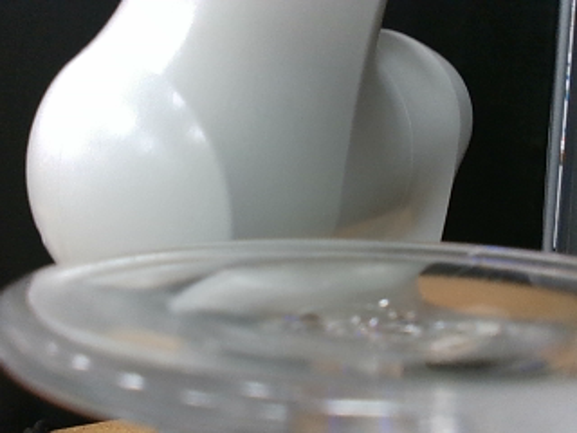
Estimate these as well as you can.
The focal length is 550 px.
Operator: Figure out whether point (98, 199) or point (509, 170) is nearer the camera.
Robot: Pretty sure it's point (98, 199).
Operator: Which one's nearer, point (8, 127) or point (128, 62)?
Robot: Should be point (128, 62).
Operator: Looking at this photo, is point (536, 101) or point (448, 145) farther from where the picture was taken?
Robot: Point (536, 101) is the farther one.
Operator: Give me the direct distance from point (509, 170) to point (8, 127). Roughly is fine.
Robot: approx 56 cm
